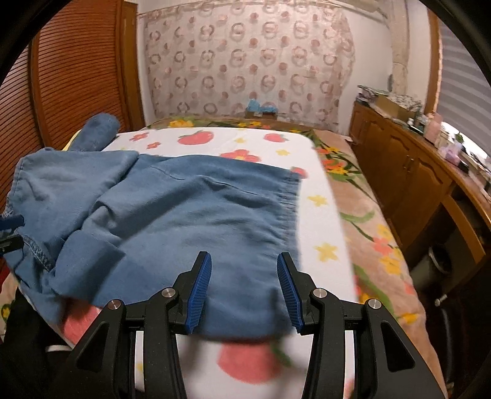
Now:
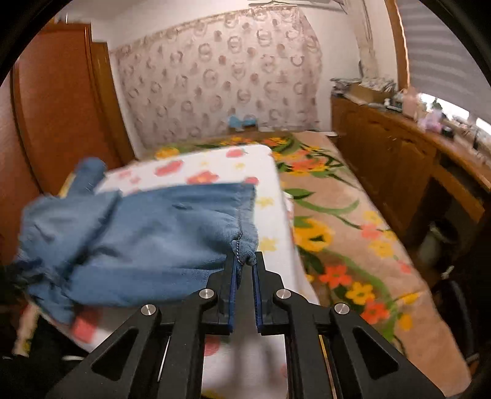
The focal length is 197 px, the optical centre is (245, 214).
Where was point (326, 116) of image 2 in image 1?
[345, 120]
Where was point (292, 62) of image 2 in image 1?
[323, 60]
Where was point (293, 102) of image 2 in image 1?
[316, 99]
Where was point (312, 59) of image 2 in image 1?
[344, 62]
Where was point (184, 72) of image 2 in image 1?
[212, 47]
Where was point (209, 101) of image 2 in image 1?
[231, 81]
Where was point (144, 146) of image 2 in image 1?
[155, 114]
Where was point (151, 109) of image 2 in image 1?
[171, 78]
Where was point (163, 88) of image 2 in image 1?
[187, 59]
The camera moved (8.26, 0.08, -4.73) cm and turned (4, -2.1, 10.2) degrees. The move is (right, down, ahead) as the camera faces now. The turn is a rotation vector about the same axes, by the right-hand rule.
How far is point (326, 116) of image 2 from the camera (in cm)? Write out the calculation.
Match in image 1: (345, 120)
Lens distortion: too large to triangulate
Estimated depth ≈ 184.9 cm
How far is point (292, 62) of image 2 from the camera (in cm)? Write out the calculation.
Match in image 1: (323, 60)
Lens distortion: too large to triangulate
Estimated depth ≈ 152.9 cm
